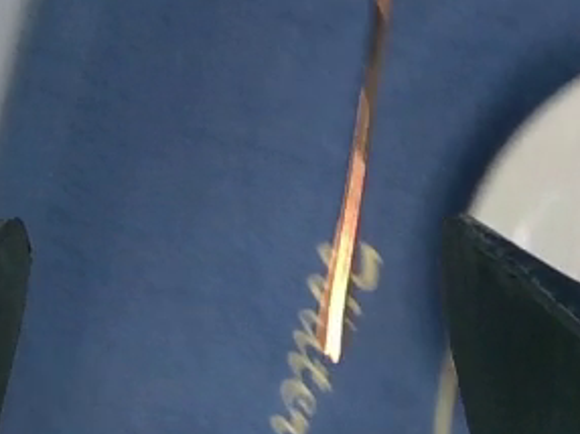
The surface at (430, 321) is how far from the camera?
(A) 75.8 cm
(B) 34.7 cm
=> (B) 34.7 cm
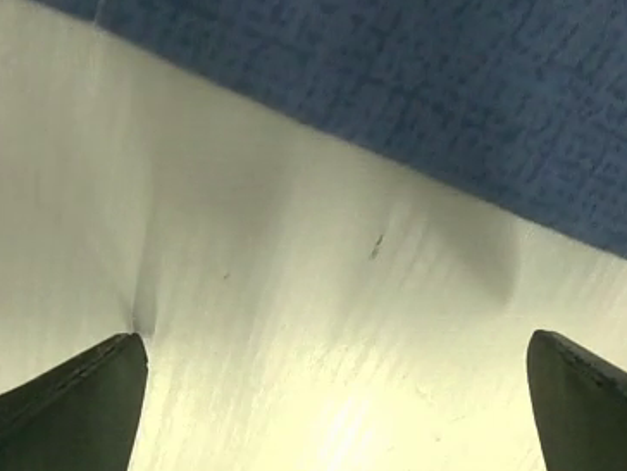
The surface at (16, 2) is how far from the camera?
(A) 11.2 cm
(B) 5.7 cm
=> (A) 11.2 cm
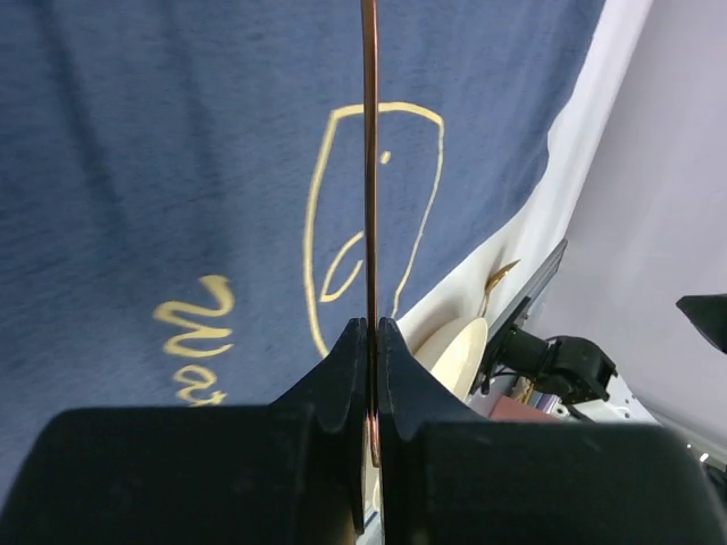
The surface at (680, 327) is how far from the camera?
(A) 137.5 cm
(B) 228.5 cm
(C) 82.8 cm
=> (C) 82.8 cm
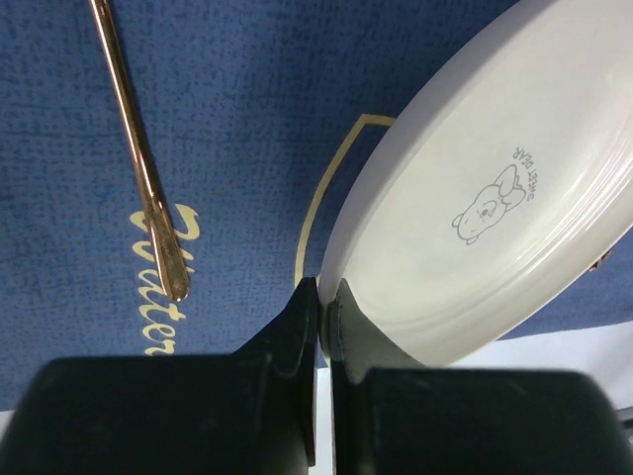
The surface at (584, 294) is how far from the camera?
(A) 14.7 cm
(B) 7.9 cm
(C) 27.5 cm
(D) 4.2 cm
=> (C) 27.5 cm
